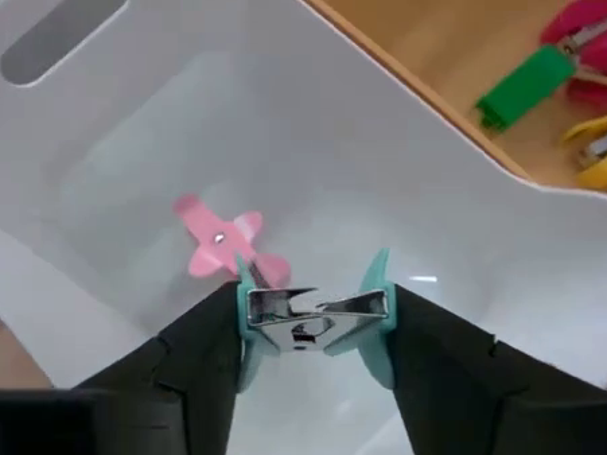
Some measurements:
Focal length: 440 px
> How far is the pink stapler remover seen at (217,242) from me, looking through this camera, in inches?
Approximately 6.0 in.
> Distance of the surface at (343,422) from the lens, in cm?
17.2 cm or so.
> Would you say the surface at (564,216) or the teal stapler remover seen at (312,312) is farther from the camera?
The farther one is the surface at (564,216).
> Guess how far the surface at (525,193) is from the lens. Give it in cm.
It's roughly 14.1 cm from the lens.
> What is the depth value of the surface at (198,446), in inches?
Around 2.6 in.
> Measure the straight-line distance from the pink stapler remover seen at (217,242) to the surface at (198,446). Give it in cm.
Best guess: 9.2 cm.
